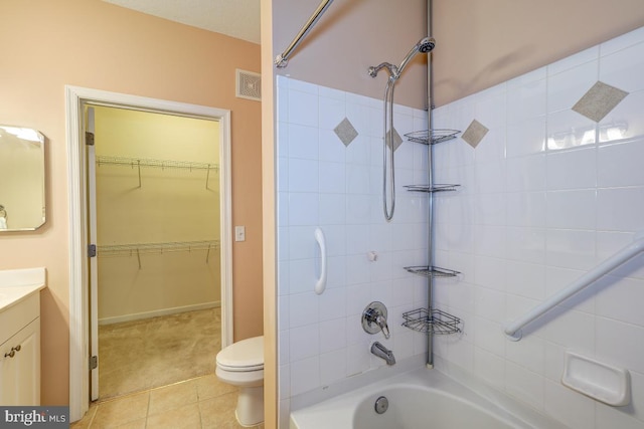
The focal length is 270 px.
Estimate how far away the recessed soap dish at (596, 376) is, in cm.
91.1
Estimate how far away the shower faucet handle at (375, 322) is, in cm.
132.0
